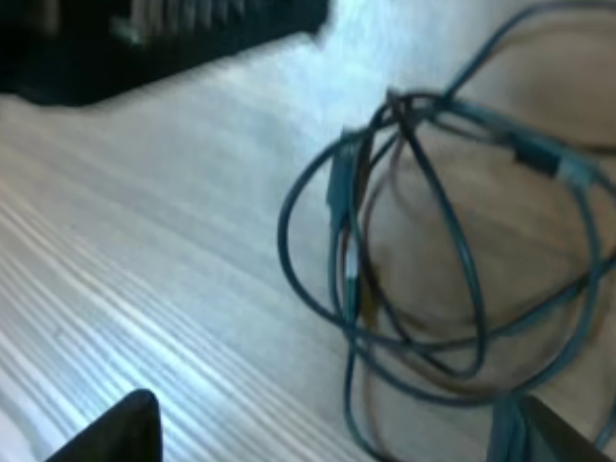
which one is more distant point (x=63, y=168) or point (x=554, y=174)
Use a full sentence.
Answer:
Between point (x=63, y=168) and point (x=554, y=174), the greater distance from the camera belongs to point (x=63, y=168).
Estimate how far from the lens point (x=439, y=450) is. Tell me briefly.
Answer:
The camera is separated from point (x=439, y=450) by 30.6 cm.
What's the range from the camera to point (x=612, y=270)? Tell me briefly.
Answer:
The photo places point (x=612, y=270) at a depth of 27.3 cm.
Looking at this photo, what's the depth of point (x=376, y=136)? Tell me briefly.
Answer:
Along the camera's viewing axis, point (x=376, y=136) is 32.6 cm out.
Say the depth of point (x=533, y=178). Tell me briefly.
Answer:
The range from the camera to point (x=533, y=178) is 28.9 cm.
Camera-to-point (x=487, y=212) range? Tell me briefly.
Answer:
The distance between the lens and point (x=487, y=212) is 29.9 cm.
